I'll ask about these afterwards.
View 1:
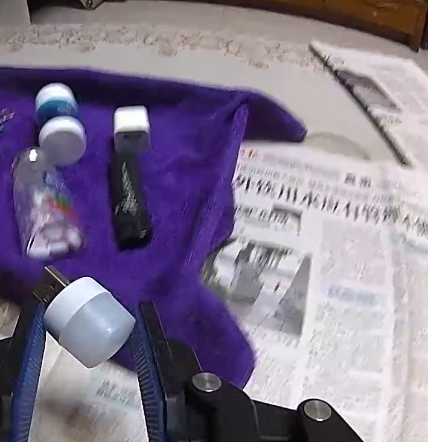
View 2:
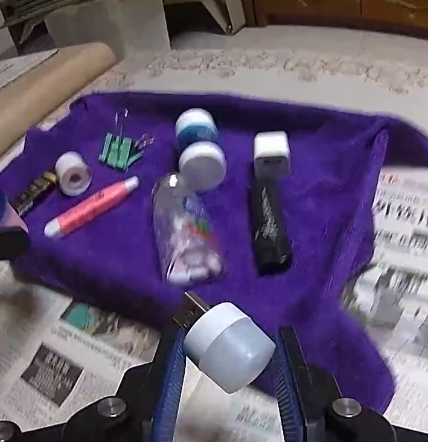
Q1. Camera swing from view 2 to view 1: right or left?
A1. Right.

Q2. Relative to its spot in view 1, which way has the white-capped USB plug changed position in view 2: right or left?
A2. Right.

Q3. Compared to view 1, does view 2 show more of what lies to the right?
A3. No.

